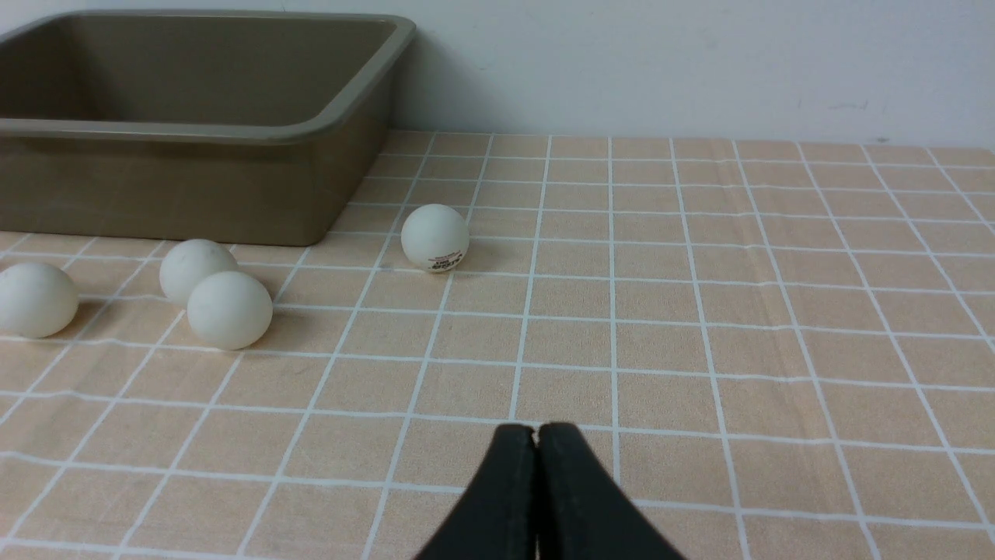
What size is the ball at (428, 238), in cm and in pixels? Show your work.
True size ≈ 3.9 cm
Opposite edges: (401, 238), (469, 238)
Size in the image = 469 - 401 = 68 px
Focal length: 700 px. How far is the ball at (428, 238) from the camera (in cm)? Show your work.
Distance = focal length · true size / size in the image = 700 · 3.9 / 68 = 40.1 cm
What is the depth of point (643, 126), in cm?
57.2
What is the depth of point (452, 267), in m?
0.426
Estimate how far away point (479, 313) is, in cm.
39.0
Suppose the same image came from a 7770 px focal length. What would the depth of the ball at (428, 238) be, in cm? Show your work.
Distance = focal length · true size / size in the image = 7770 · 3.9 / 68 = 445.6 cm
